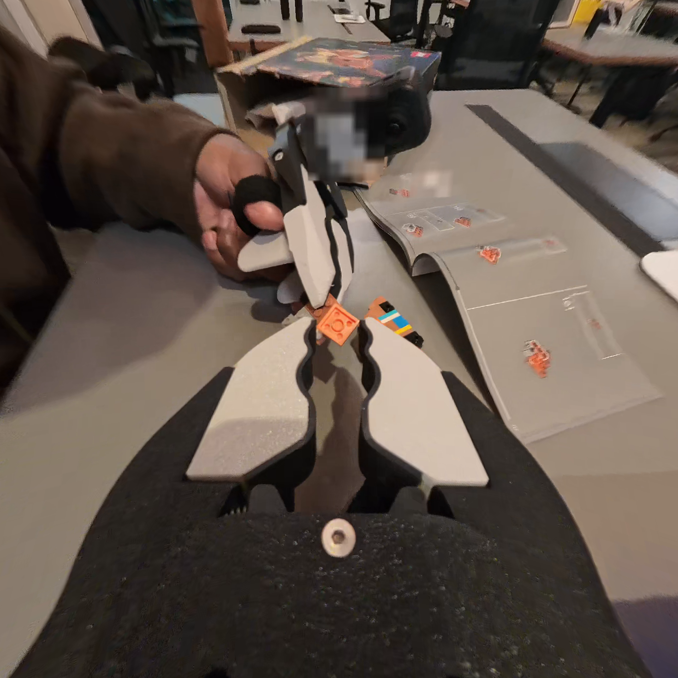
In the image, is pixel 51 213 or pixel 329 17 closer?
pixel 51 213

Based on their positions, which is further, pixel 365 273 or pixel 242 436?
pixel 365 273

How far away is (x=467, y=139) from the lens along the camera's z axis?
0.468 metres

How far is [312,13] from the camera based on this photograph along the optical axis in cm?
168.9

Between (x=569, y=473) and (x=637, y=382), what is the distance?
0.332ft

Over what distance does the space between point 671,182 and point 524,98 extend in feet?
1.156

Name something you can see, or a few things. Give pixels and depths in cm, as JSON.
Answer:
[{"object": "open instruction booklet", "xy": [532, 311], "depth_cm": 22.4}, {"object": "grey table", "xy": [147, 330], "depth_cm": 23.3}, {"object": "small bright orange square plate", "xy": [337, 325], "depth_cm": 14.5}]

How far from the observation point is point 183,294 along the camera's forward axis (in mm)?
256

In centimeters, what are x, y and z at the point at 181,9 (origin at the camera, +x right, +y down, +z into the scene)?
(-130.0, -272.0, 234.5)

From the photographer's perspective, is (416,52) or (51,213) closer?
(51,213)

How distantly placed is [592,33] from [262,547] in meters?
2.980

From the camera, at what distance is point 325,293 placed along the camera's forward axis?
15.5cm

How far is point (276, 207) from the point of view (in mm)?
168

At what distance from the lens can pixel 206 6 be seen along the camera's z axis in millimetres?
1875

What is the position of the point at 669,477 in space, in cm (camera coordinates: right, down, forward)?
(20.9, 8.8, 18.0)

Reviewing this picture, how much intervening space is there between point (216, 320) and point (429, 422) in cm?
21.1

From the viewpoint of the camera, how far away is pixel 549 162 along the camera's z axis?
0.428m

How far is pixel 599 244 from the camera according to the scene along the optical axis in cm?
31.7
